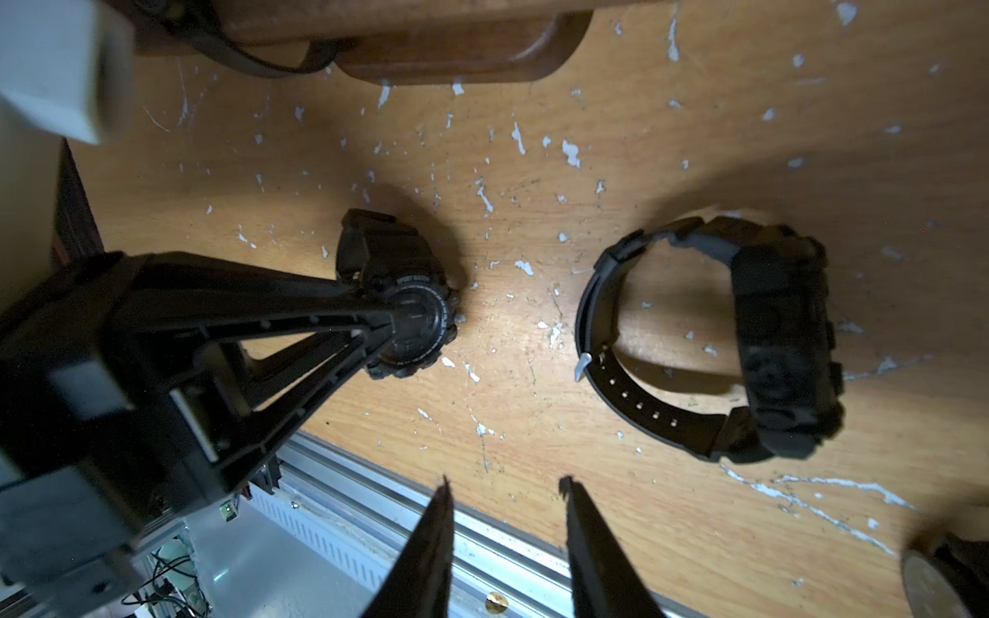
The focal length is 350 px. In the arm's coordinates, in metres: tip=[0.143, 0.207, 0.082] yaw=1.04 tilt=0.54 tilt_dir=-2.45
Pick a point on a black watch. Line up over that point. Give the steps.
Black watch: pixel (784, 331)
Going straight down, the gripper lands at: (585, 379)
Offset right in the picture ≈ 0.057 m
Offset up in the picture ≈ 0.049 m
Picture right, in the arm's axes = (cos(yaw), sin(yaw)) = (cos(1.04), sin(1.04)) = (0.506, 0.862)
Picture up, in the arm's axes = (-sin(yaw), cos(yaw)) = (-0.862, 0.506)
Move = offset right * picture right + offset up * picture up = 0.057 * (0.506, 0.862) + 0.049 * (-0.862, 0.506) = (-0.013, 0.074) m
New position = tip + move = (0.143, 0.207) + (-0.013, 0.074) = (0.130, 0.281) m
Length of the move = sqrt((-0.013)^2 + 0.074^2) = 0.075 m
Lined up already (within 0.02 m)? 0.075 >= 0.02, so no
